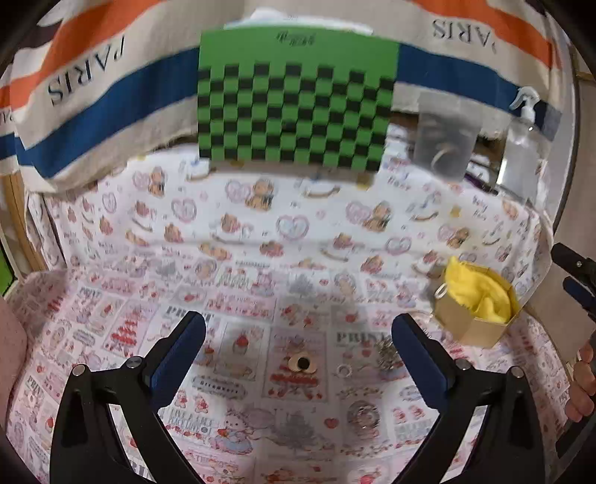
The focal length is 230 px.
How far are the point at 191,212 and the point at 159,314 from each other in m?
0.12

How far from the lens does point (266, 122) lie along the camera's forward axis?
0.577 feet

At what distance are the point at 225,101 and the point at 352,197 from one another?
0.16m

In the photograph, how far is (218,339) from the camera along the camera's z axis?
0.626 feet

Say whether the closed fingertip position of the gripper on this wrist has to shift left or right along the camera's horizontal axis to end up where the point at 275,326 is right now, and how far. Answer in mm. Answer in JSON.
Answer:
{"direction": "left", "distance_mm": 21}

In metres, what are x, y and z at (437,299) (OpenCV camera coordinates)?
(0.173, 0.063, 0.237)

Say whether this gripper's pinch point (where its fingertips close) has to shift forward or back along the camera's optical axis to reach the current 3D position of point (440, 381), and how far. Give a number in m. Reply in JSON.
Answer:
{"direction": "back", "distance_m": 0.072}

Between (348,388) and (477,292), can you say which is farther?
(477,292)

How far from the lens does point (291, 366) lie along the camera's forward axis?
0.589 ft

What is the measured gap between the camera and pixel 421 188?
226 mm

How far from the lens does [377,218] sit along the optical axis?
24.7 centimetres

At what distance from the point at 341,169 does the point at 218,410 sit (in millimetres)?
245

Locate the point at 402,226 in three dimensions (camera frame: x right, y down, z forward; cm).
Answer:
(12.6, -2.6, 25.2)

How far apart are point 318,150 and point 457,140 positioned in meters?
0.18

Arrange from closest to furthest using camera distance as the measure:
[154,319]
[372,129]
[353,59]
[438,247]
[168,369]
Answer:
1. [168,369]
2. [353,59]
3. [372,129]
4. [154,319]
5. [438,247]

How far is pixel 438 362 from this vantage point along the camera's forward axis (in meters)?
0.07

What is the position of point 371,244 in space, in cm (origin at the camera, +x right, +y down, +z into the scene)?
(9.0, -0.6, 26.6)

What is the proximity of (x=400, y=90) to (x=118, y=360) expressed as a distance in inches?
18.42

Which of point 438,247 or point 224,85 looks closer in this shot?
point 224,85

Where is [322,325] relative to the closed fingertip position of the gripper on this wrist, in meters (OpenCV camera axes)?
(0.027, 0.043, 0.091)

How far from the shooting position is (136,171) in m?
0.22

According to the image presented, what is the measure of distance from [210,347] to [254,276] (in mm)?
107

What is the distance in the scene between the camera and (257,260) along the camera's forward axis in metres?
0.29

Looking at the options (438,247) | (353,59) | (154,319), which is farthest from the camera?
(438,247)

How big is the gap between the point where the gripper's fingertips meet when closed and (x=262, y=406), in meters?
0.09

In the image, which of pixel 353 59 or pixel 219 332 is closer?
pixel 353 59

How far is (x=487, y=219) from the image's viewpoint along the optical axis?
229 millimetres
